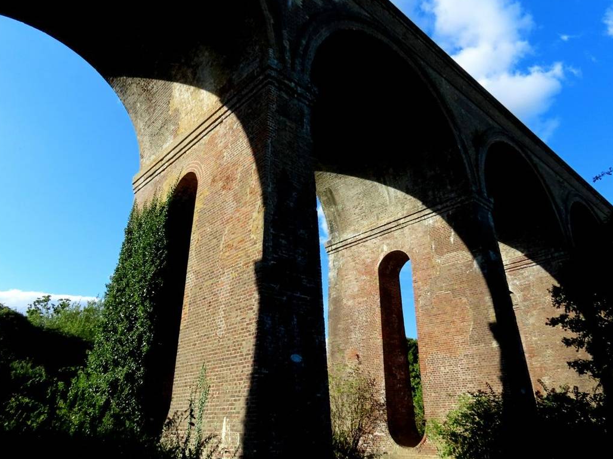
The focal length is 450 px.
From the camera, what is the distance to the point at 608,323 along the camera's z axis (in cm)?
1047

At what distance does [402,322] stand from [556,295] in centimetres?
417

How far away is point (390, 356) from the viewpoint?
1249 centimetres

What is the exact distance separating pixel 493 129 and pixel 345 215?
5.48 meters

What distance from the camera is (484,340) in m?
10.6

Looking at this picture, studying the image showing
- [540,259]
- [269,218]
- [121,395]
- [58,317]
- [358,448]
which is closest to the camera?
[269,218]

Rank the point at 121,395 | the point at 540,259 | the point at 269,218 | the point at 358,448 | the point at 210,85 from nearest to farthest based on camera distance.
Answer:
the point at 269,218
the point at 121,395
the point at 210,85
the point at 358,448
the point at 540,259

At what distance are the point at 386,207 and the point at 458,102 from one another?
3727mm

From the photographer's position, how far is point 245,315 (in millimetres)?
6221

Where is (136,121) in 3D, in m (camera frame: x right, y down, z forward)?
(-4.48, -2.86, 11.72)

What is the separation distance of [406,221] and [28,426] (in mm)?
10549

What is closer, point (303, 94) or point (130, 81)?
point (303, 94)

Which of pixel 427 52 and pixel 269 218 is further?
pixel 427 52

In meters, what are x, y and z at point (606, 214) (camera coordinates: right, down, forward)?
(14.48, -0.75, 21.74)

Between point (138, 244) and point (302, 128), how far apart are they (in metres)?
4.47

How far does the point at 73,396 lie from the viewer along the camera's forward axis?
8568 mm

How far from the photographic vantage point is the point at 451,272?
11.9 meters

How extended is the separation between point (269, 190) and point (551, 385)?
14222 mm

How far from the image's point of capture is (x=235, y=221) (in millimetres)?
7379

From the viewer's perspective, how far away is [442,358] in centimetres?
1147

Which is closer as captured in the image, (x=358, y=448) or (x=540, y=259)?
(x=358, y=448)

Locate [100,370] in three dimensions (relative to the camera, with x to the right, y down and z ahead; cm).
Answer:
(-391, 268, 841)

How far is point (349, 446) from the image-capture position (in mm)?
10287
